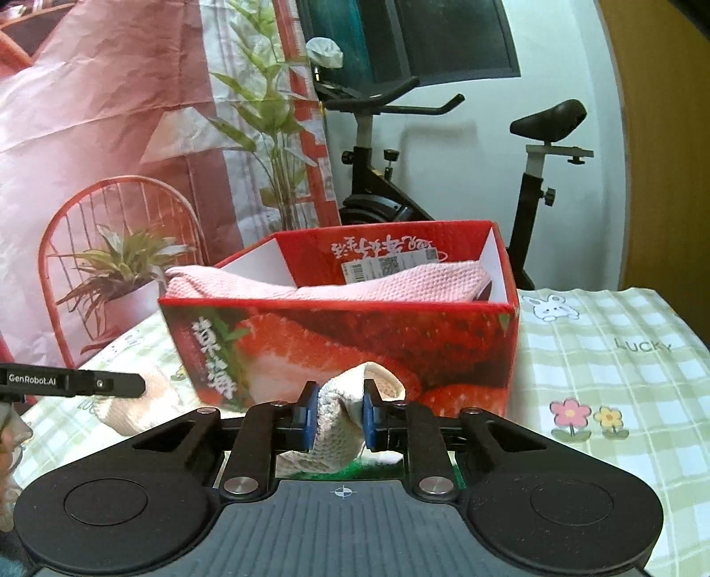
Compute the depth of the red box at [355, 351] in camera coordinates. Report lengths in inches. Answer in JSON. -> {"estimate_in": 8.6}
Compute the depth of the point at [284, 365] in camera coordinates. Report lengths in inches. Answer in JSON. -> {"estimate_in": 9.9}
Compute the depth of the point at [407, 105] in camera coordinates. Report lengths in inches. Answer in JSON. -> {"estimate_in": 45.0}
